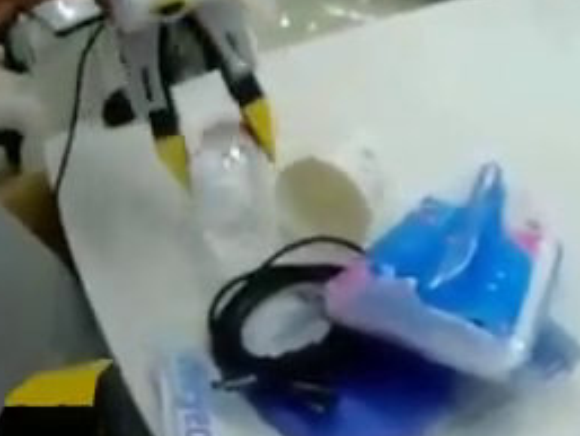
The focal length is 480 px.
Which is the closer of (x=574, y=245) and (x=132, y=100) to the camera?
(x=574, y=245)

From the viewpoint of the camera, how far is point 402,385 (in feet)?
0.731

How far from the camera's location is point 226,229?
337 mm

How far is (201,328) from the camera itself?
11.83 inches

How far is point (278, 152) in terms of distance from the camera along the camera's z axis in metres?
0.463

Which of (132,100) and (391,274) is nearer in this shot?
(391,274)

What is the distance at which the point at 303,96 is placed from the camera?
1.859ft

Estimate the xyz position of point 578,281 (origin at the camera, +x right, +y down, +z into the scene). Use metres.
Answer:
(0.183, 0.046, 0.267)

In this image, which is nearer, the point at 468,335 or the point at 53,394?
the point at 53,394

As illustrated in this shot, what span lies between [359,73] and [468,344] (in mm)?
475

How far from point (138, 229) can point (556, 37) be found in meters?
0.676

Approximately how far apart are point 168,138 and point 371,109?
256 millimetres

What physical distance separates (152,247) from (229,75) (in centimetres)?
14.7

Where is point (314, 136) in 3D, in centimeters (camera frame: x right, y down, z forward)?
(2.4, -8.2, 48.1)

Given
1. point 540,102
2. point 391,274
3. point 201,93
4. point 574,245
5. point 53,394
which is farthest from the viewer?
point 201,93

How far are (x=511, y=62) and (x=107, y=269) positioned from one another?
0.556 m

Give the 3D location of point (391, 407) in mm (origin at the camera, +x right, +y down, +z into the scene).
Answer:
(45, 93, 216)

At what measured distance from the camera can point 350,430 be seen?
0.691ft

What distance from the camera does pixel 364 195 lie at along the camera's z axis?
0.304 meters

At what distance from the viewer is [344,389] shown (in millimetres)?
222

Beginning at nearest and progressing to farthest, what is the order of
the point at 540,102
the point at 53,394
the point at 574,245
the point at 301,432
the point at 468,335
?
the point at 53,394, the point at 468,335, the point at 301,432, the point at 574,245, the point at 540,102

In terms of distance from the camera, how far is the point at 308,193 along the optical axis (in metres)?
0.323

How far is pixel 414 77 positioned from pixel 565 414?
1.523 ft
